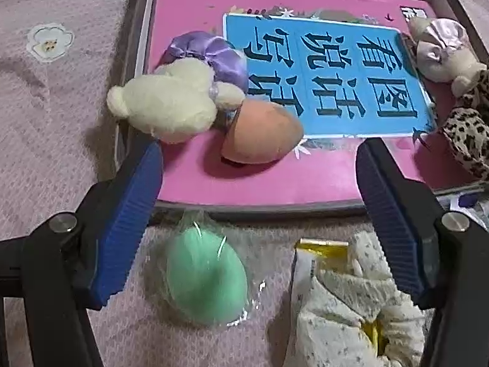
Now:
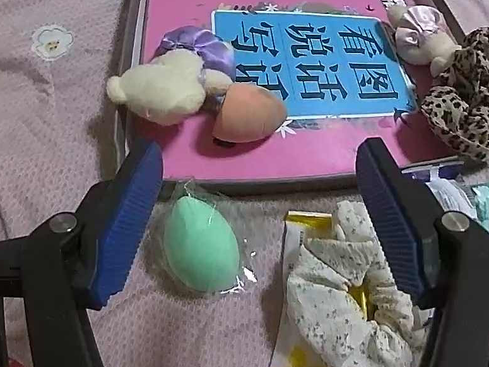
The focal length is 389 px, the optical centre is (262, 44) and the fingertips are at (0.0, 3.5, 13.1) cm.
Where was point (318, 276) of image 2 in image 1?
[331, 313]
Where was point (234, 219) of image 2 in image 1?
[242, 247]
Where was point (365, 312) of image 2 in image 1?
[376, 347]
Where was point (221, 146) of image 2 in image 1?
[230, 166]
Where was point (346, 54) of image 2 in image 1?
[365, 67]
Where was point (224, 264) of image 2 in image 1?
[230, 295]
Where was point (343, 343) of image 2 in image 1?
out of view
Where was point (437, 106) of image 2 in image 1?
[460, 130]
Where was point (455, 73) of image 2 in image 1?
[479, 95]
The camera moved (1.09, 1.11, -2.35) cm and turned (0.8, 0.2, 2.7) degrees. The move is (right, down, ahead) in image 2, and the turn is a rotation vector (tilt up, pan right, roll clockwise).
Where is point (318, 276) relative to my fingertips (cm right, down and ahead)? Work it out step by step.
In image 1: (331, 313)
Lens distortion: too large to triangulate
Depth ≈ 18.4 cm
Right of the camera ≈ 3.1 cm
Down from the camera ≈ 12.7 cm
From the fingertips = (right, down, depth) - fingertips = (3.1, 12.7, 18.4) - (0.0, 3.5, 13.1) = (3.1, 9.2, 5.3) cm
Between the fingers? no
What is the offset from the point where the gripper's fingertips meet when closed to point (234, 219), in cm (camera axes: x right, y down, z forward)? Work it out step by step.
In image 1: (242, 247)
Lens distortion: too large to triangulate
Depth ≈ 22.0 cm
Right of the camera ≈ -1.7 cm
Down from the camera ≈ 10.7 cm
From the fingertips = (right, down, depth) - fingertips = (-1.7, 10.7, 22.0) - (0.0, 3.5, 13.1) = (-1.7, 7.2, 8.9) cm
Between the fingers? no
